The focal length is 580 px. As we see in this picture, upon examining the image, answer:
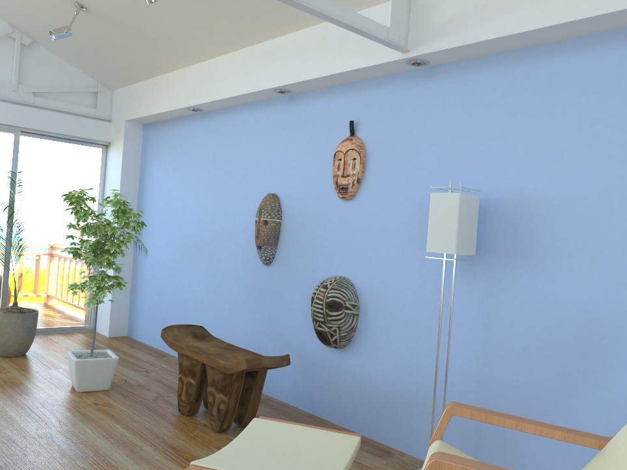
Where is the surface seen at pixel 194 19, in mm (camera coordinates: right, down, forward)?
(-868, -1569, 4187)

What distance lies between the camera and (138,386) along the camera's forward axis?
417 cm

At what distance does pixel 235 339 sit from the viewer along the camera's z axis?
14.9 ft

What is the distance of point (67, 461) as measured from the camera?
2802mm

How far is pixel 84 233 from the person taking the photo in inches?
150

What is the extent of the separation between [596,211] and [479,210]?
0.58m

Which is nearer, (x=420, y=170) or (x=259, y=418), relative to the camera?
(x=259, y=418)

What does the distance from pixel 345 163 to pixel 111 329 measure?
135 inches

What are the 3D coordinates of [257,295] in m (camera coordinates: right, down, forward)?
(-0.43, 0.45, 4.36)

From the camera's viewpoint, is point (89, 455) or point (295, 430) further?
point (89, 455)

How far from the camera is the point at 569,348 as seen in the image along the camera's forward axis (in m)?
2.62

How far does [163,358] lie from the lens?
16.7ft

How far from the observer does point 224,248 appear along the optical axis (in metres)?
4.72

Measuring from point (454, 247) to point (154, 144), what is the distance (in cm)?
385

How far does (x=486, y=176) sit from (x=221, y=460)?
191 cm

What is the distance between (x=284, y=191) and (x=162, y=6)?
63.2 inches

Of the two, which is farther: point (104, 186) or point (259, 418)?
point (104, 186)

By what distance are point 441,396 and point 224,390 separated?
1.23 meters

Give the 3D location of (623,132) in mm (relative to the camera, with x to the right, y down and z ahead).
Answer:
(1344, -446, 2497)

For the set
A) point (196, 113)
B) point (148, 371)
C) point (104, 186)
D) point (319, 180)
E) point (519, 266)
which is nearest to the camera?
point (519, 266)

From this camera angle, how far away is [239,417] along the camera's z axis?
3474mm

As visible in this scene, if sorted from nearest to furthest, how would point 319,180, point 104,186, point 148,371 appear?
point 319,180 < point 148,371 < point 104,186

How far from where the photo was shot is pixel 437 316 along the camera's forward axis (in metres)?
3.15
